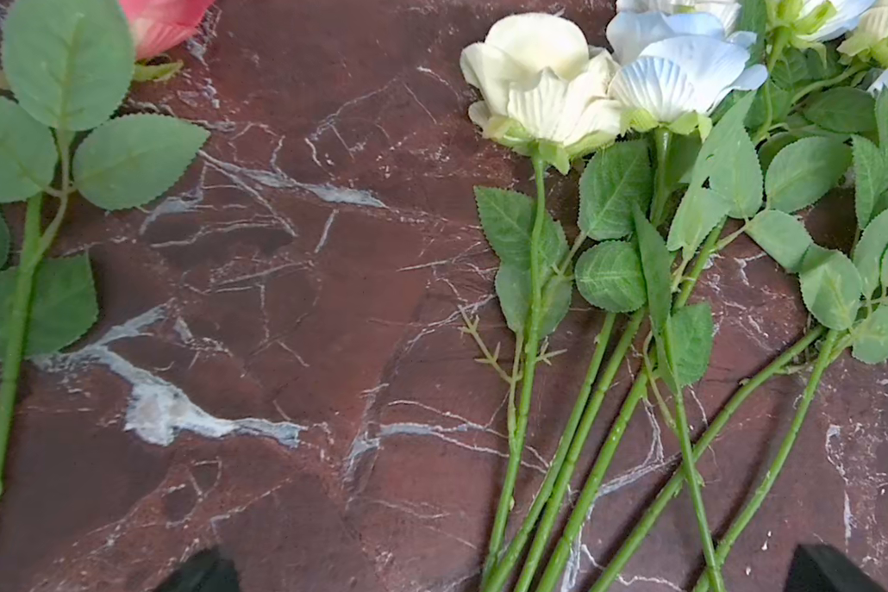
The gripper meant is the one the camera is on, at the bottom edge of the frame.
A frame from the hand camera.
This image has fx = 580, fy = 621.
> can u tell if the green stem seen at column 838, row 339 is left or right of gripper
right
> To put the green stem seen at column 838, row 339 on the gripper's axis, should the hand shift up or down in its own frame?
down
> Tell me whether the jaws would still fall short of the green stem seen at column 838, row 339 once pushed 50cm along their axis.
no
